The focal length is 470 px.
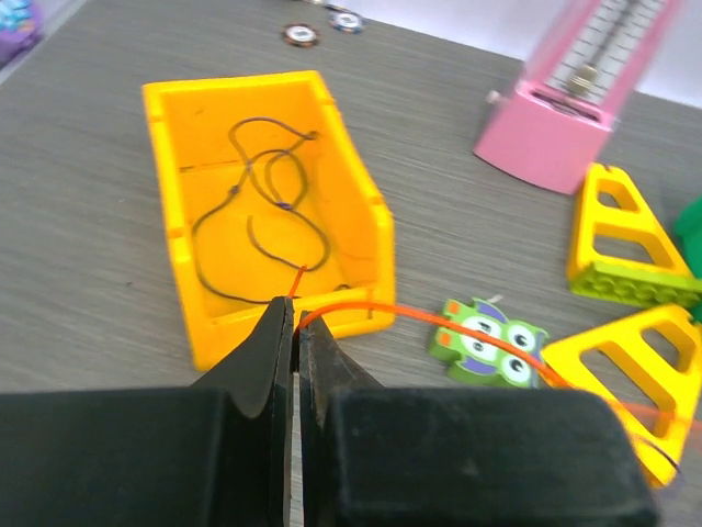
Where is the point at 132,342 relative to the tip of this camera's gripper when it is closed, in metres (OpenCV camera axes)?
(-0.117, 0.029, 0.130)

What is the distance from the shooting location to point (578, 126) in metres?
0.385

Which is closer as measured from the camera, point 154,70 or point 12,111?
point 12,111

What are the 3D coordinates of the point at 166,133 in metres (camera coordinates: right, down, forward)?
(-0.110, -0.077, 0.273)

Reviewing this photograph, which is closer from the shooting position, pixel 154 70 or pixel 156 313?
pixel 156 313

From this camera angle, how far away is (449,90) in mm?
484

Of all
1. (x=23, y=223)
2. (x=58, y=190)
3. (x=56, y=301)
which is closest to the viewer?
(x=56, y=301)

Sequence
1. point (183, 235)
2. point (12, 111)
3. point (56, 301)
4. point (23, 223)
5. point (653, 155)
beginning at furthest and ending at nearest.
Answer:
1. point (653, 155)
2. point (12, 111)
3. point (23, 223)
4. point (56, 301)
5. point (183, 235)

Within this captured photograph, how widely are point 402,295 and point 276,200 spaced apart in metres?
0.117

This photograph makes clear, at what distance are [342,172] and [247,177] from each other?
0.098m

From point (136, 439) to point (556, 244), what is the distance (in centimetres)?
40.5

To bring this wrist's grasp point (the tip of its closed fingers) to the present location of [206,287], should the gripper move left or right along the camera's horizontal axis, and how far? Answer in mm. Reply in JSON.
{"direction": "left", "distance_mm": 78}

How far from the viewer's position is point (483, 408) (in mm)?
35

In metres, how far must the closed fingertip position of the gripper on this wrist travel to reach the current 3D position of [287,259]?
0.186

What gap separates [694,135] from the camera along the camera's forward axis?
51.7 cm

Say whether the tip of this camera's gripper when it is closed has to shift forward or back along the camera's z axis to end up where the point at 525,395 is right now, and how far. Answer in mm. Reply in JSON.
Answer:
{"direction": "back", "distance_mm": 112}

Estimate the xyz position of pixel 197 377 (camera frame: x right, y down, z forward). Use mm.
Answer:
(-92, 68, 275)

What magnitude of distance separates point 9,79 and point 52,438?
0.473 meters

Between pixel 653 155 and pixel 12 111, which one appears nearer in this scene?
pixel 12 111

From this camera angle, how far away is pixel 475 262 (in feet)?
1.204

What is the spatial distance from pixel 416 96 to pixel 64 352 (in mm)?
377

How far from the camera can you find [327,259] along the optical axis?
338 millimetres

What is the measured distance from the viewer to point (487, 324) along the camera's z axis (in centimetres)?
31.6

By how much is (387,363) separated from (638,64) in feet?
0.935

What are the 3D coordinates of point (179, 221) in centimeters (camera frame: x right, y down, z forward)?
(-9.0, -2.2, 24.0)

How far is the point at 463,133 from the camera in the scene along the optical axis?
450mm

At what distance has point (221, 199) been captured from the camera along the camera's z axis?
1.136 ft
